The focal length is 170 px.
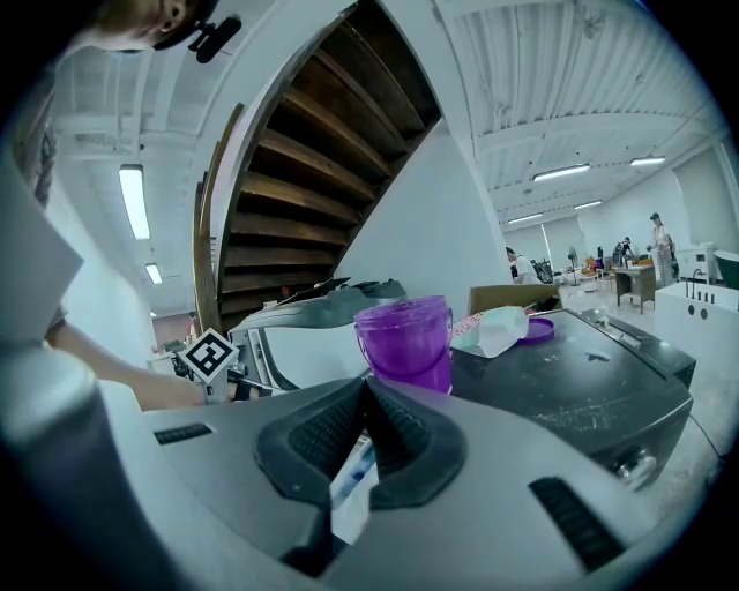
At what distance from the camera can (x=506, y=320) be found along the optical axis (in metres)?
0.344

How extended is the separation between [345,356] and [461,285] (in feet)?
4.049

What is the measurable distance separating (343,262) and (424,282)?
92.8cm

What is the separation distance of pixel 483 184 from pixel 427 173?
0.817 m

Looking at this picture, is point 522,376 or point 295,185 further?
point 295,185

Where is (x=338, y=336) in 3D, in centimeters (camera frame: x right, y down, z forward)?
(-10.5, 14.6, 56.0)

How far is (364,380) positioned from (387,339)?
140mm

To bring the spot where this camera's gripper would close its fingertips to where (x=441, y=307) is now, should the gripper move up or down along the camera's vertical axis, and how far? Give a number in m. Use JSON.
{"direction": "up", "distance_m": 0.030}

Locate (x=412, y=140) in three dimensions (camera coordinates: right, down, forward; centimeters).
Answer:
(40.2, -146.0, 132.8)

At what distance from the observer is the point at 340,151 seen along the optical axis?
1072 mm

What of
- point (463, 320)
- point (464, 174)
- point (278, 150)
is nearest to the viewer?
point (463, 320)

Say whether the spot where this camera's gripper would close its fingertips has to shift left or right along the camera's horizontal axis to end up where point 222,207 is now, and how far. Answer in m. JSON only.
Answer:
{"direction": "left", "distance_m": 0.941}

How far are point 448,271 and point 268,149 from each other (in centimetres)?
155.5

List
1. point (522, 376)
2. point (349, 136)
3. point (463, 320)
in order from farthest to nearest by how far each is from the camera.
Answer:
1. point (349, 136)
2. point (463, 320)
3. point (522, 376)

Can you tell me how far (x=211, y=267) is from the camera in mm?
1126

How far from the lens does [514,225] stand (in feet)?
12.459

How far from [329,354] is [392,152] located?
1.757 metres

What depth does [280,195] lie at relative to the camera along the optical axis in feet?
3.265

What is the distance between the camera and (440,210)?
1.391m

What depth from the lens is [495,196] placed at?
3.094 meters

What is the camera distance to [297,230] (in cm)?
135.2

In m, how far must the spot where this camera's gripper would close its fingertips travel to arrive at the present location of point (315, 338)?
0.459

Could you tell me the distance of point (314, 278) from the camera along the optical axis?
1.999 meters

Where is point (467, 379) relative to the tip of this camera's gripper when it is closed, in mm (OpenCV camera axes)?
(191, 113, 181)

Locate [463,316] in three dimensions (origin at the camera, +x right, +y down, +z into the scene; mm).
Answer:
(814, 214, 1413)

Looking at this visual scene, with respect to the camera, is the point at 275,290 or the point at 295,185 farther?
the point at 275,290

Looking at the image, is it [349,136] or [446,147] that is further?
[446,147]
